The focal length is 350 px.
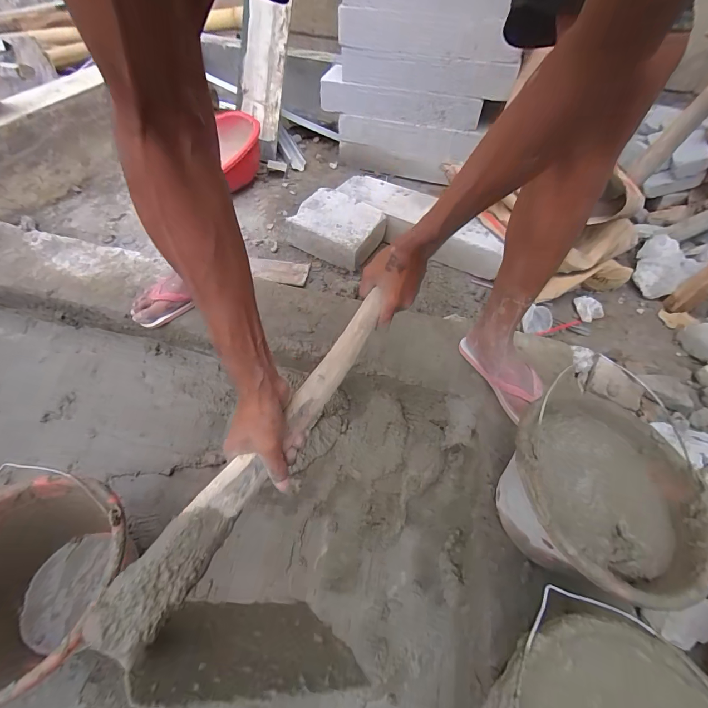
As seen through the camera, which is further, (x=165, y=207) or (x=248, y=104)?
(x=248, y=104)

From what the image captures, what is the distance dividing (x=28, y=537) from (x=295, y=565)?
39.2 cm

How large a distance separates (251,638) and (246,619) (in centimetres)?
3.4

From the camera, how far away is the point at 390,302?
0.486 m

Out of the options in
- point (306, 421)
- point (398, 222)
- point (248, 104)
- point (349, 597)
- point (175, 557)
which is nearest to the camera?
point (175, 557)

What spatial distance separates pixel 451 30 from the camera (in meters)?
1.096

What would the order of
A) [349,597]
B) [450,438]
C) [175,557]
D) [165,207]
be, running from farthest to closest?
[450,438]
[349,597]
[175,557]
[165,207]

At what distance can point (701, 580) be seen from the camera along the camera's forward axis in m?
0.361

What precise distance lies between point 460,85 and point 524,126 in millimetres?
1089

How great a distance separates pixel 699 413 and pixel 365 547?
2.474 ft

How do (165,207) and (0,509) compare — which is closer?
(165,207)

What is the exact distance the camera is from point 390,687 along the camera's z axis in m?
0.482

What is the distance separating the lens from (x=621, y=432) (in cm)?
50.8

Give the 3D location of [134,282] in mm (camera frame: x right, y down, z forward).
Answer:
(-509, -166, 806)

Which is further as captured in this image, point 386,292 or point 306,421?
point 386,292

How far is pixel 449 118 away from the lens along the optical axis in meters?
1.217

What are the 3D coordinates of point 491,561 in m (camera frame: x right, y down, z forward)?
(0.195, 0.294, 0.493)

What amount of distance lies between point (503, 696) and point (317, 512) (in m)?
0.382

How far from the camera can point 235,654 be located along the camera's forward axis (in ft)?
1.179

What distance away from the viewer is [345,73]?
3.943ft

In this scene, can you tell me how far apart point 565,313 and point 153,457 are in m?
1.065

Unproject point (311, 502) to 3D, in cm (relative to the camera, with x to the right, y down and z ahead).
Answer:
(-7.7, 27.1, 63.1)

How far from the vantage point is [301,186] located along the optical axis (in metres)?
1.315
